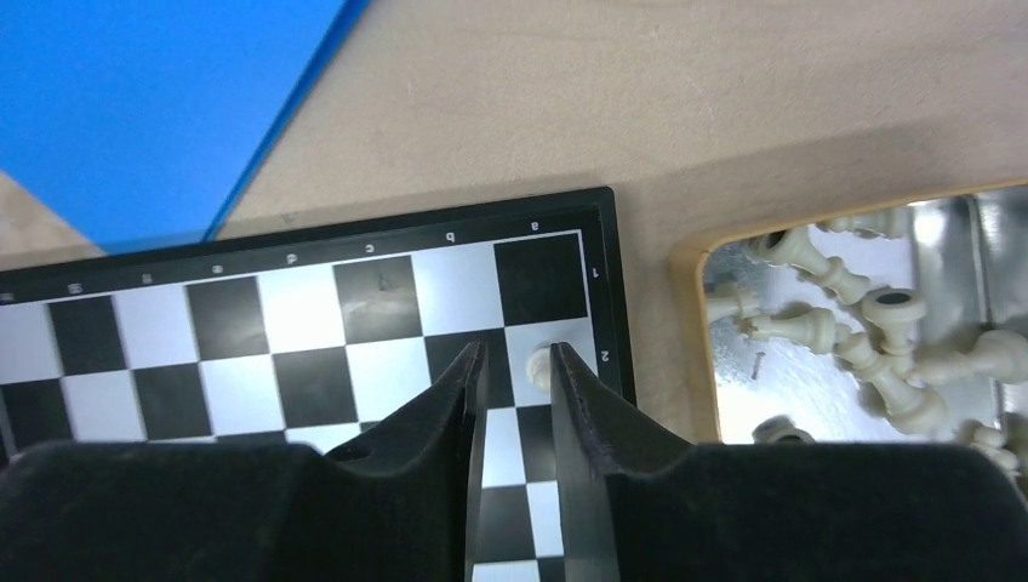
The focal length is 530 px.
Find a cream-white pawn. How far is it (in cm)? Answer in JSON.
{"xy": [894, 308], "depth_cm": 18.4}
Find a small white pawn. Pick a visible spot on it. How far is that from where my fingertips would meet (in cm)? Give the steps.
Where the fingertips would meet: pixel (518, 353), depth ≈ 15.0 cm
Small white pawn: pixel (915, 405), depth ≈ 18.8 cm
Forward = object depth − fingertip depth = 18.8 − 15.0 = 3.8 cm
Right of the fingertips ≈ 14.3 cm
Down from the fingertips ≈ 2.3 cm
Distance = √(forward² + right² + down²) = √(3.8² + 14.3² + 2.3²) = 15.0 cm
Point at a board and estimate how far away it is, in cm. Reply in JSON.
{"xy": [269, 338], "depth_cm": 20.8}
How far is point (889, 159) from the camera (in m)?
0.195
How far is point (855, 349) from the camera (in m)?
0.191
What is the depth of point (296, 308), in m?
0.206
